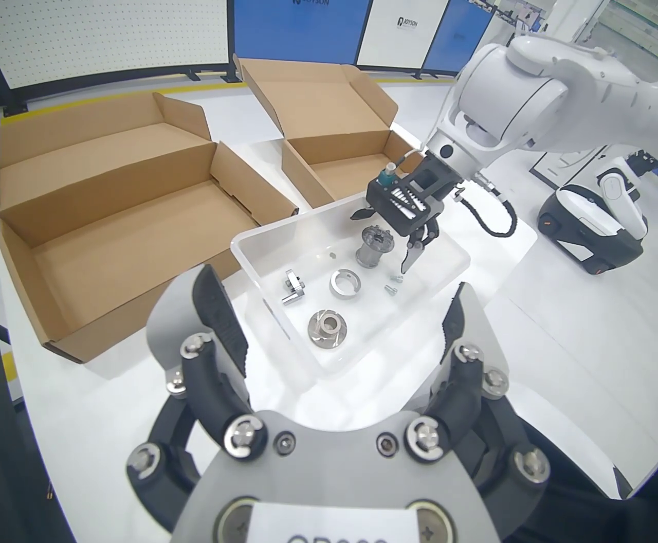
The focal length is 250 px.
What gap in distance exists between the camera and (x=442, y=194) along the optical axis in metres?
0.315

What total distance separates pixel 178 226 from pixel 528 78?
0.488 meters

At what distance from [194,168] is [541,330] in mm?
1645

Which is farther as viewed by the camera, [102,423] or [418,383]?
[418,383]

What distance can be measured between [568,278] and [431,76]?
374.5 cm

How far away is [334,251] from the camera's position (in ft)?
1.471

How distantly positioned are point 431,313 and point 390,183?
10.17 inches

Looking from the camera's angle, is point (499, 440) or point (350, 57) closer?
point (499, 440)

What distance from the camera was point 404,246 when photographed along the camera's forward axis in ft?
1.630

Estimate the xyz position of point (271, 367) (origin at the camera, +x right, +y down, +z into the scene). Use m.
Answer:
(-0.073, 0.123, 0.317)

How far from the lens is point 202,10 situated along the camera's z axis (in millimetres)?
1451

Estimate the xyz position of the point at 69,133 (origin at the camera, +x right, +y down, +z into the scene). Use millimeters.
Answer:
(-461, -248, 397)

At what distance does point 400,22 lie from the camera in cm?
250.7

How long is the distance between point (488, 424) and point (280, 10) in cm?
270.2

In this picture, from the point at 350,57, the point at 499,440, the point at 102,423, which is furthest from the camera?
the point at 350,57

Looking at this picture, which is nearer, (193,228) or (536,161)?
(193,228)

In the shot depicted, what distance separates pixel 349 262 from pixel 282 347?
19.2 centimetres

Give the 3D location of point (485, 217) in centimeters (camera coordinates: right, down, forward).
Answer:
(41.3, -14.6, 63.3)

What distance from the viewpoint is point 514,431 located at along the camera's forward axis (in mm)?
70

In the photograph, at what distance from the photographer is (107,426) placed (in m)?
0.246

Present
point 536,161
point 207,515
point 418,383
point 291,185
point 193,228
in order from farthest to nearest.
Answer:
1. point 536,161
2. point 291,185
3. point 193,228
4. point 418,383
5. point 207,515

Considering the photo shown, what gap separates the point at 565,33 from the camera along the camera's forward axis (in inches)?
119.59

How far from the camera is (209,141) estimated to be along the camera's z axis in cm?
43.8
